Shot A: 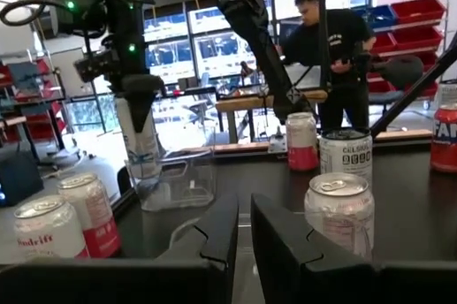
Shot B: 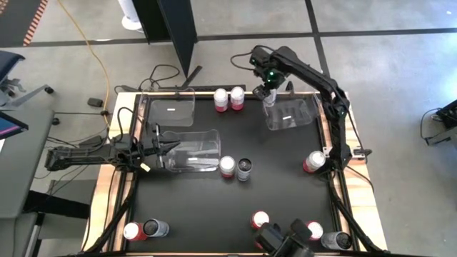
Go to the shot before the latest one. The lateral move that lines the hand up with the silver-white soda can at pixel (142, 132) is 6 inches to the left.
